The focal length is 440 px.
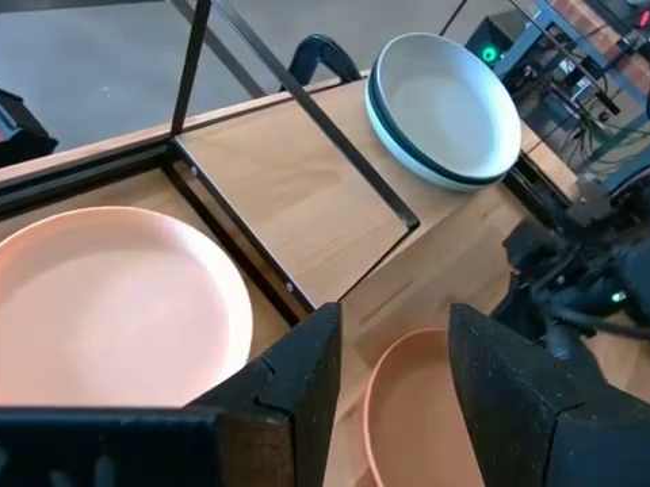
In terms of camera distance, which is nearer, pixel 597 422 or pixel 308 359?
pixel 597 422

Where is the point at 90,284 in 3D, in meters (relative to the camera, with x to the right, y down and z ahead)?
(-0.176, 0.031, 0.344)

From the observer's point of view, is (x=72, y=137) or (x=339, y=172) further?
(x=72, y=137)

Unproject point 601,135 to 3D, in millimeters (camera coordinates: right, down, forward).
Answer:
(1393, -542, 2084)

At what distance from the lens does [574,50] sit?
1.45m

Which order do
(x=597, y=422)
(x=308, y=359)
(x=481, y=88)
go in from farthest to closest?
(x=481, y=88)
(x=308, y=359)
(x=597, y=422)

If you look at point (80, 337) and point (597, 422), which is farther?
point (80, 337)

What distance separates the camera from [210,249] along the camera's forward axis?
380mm

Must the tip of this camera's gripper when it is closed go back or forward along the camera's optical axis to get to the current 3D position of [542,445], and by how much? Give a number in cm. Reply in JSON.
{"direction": "back", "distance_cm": 4.7}

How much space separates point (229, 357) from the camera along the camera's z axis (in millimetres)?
346

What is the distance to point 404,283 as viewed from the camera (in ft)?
1.52

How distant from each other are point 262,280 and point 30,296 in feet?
0.56

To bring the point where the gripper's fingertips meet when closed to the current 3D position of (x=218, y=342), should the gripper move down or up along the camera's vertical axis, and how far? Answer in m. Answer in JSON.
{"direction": "down", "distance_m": 0.059}

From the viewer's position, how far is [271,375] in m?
0.07

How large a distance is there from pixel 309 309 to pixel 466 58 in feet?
1.21

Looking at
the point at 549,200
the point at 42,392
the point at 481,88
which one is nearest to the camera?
the point at 42,392

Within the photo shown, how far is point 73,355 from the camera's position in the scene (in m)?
0.32

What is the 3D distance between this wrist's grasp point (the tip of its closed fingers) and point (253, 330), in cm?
28.2

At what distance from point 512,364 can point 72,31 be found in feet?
6.64

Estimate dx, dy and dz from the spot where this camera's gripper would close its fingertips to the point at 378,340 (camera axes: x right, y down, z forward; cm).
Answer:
(3.2, 7.2, 30.6)

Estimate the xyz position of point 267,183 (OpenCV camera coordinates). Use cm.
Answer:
(-5.0, -5.4, 40.0)

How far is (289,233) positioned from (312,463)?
312 millimetres

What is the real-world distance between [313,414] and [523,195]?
0.64 metres

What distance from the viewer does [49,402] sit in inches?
11.69

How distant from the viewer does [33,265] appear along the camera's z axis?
333 mm

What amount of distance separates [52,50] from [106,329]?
5.413ft

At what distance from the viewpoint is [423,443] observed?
37.6cm
